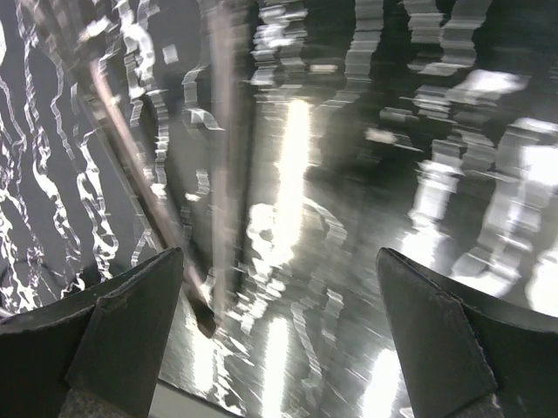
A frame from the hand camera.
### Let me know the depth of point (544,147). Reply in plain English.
Depth: 16.0 cm.

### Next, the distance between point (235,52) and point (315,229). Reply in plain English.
It comes to 11.7 cm.

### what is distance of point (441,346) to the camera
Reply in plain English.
The camera is 9.1 cm from point (441,346).

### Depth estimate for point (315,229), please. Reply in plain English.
21.8 cm, roughly.

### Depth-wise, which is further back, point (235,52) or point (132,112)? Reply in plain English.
I'd go with point (132,112).

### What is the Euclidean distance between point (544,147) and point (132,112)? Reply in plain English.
My estimate is 24.9 cm.

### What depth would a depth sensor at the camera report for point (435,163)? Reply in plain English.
18.0 cm.

